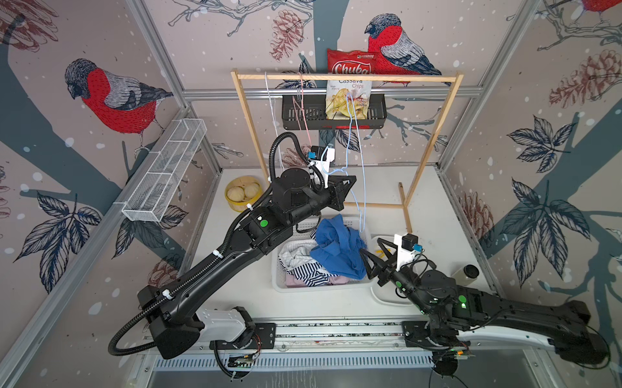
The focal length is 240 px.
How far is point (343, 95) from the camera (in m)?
0.883
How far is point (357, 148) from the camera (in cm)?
123.7
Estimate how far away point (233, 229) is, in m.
0.456
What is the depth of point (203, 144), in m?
1.117
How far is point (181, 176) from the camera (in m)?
0.782
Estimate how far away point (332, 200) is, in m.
0.539
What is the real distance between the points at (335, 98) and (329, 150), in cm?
45.6
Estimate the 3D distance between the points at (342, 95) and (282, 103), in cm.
23.0
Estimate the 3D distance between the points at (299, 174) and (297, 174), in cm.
0.3
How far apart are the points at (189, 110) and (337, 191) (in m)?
0.809
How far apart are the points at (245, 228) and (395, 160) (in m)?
1.019
